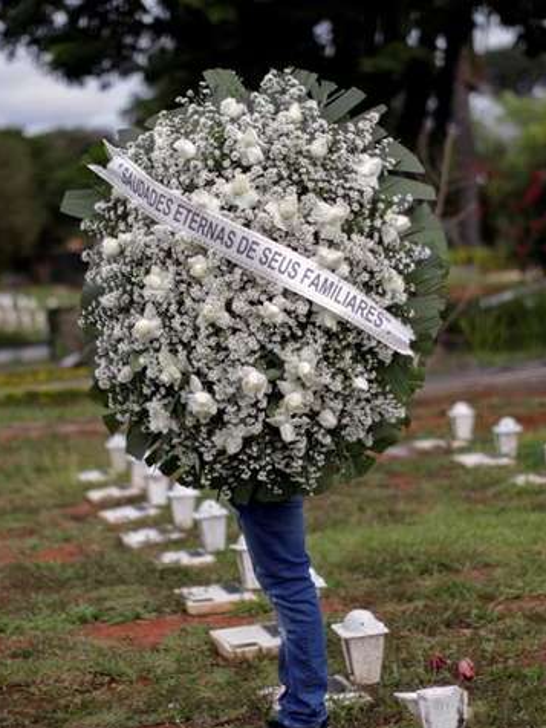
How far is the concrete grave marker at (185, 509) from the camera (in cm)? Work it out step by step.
Opposite edges: (182, 485), (182, 530)
Physical size across the view ~ 28.5 cm
Size in the image = 530 - 485 = 45 px
Focal length ~ 1410 px
Depth = focal length * physical size / size in the image = 1410 * 28.5 / 45 = 893.0 cm
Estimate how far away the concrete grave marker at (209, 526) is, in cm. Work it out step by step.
Opposite edges: (210, 498), (210, 553)
Physical size across the view ~ 31.4 cm
Size in the image = 553 - 498 = 55 px
Depth = focal length * physical size / size in the image = 1410 * 31.4 / 55 = 805.0 cm
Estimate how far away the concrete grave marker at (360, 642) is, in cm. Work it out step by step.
Opposite edges: (361, 608), (361, 686)
Physical size across the view ~ 29.8 cm
Size in the image = 686 - 608 = 78 px
Depth = focal length * physical size / size in the image = 1410 * 29.8 / 78 = 538.7 cm
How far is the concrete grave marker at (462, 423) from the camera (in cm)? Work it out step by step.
Opposite edges: (461, 400), (461, 445)
Physical size across the view ~ 37.4 cm
Size in the image = 445 - 400 = 45 px
Depth = focal length * physical size / size in the image = 1410 * 37.4 / 45 = 1171.9 cm
